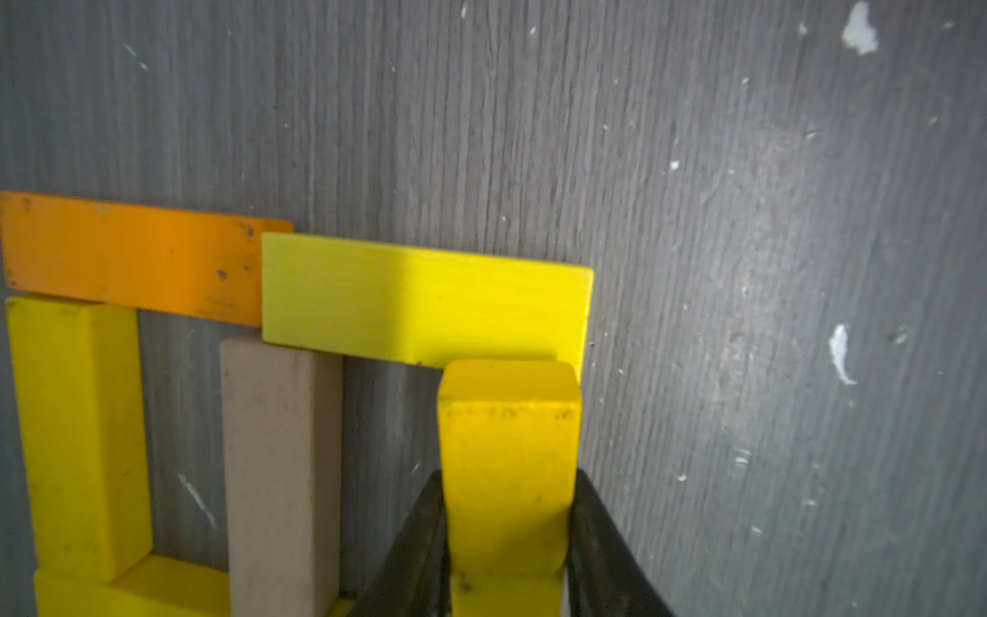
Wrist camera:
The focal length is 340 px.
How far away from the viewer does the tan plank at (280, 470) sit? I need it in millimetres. Roughly 101mm.
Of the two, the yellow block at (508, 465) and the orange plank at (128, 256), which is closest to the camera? The yellow block.
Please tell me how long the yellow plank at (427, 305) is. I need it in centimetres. Roughly 8.8cm.
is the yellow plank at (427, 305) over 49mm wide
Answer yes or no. No.
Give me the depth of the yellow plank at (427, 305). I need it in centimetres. Roughly 8.9cm.
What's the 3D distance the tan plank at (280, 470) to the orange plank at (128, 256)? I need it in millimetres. Roughly 73mm.
